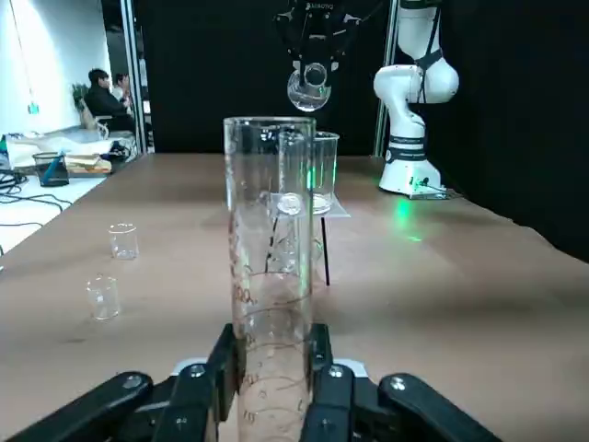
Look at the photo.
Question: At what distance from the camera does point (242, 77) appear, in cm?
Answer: The camera sees point (242, 77) at a depth of 161.3 cm.

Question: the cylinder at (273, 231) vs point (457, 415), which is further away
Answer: Looking at the cylinder at (273, 231) and point (457, 415), the one further back is the cylinder at (273, 231).

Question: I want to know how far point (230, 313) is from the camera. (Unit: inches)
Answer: From where the picture was taken, point (230, 313) is about 20.8 in away.

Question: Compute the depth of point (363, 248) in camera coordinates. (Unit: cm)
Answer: Point (363, 248) sits 76.6 cm from the camera.

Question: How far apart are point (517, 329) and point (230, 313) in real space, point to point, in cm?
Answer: distance from point (517, 329) to point (230, 313) is roughly 42.1 cm

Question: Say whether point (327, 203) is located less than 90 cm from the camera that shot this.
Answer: Yes

